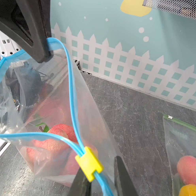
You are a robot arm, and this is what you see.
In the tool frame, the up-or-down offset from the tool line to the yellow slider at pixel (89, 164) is 2.1 cm up.
